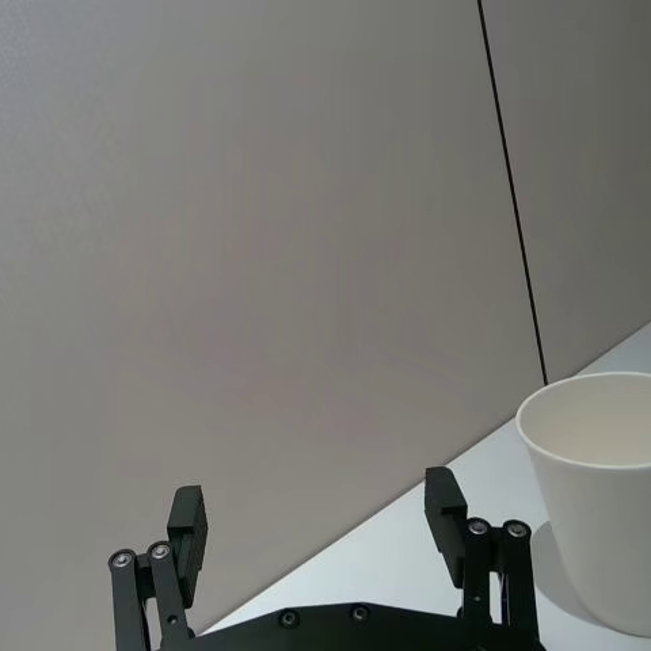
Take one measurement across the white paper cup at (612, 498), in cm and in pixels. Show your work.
Actual span ≈ 13.7 cm
Endpoints: (599, 622), (626, 372)
Span in the image = √((626 - 599)² + (622 - 372)²) = 251 px
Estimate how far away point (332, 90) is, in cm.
35.1
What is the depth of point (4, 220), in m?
0.268
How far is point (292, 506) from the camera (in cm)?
37.1
